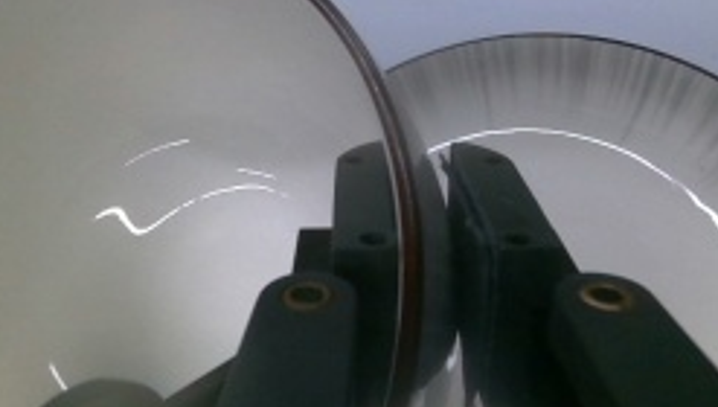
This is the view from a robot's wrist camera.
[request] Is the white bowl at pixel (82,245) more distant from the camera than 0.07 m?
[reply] Yep.
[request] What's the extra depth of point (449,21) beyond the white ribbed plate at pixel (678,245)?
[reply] 0.072 m.
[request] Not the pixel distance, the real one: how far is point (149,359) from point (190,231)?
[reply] 0.035 m.
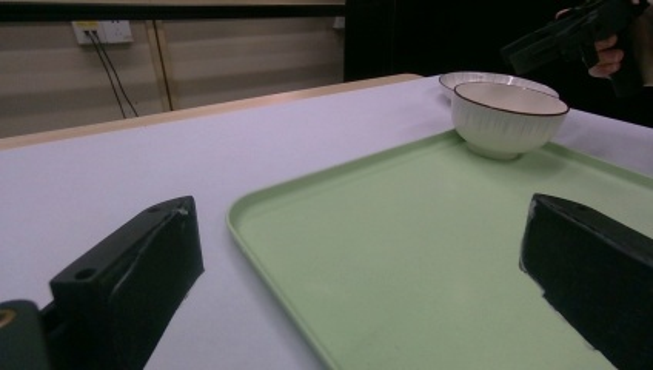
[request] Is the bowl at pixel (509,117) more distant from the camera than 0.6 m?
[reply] Nope.
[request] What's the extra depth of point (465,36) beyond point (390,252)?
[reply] 0.756 m.
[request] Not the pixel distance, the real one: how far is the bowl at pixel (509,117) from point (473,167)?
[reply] 0.059 m.
